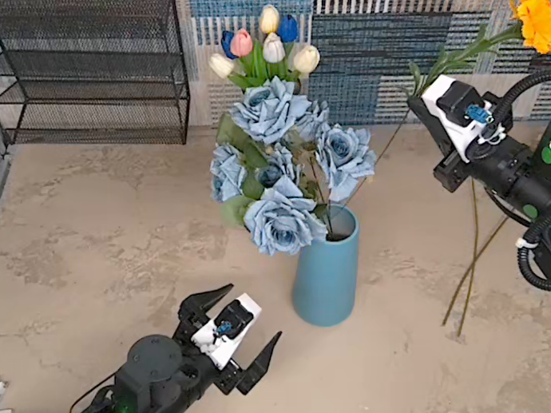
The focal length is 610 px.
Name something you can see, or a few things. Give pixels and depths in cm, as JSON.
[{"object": "pink artificial tulip", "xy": [241, 45], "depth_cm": 93.2}, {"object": "teal cylindrical vase", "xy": [326, 270], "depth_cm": 85.5}]
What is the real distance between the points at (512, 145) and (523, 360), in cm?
45.9
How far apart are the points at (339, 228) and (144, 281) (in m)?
0.362
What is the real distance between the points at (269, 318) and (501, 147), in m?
0.492
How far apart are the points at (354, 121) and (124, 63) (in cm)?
48.3
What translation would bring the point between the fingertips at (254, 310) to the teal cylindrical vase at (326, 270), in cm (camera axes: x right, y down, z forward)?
10.0, -4.8, 4.3
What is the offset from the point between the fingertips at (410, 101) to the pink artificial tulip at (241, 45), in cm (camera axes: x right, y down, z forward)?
-20.5, -12.0, 23.4
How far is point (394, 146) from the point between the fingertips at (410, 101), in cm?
7.1
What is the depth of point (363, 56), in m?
1.163
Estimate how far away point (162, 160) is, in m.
1.189
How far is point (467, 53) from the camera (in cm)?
65.6
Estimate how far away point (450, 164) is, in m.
0.625
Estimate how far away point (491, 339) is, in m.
0.954
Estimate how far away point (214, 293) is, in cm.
78.2
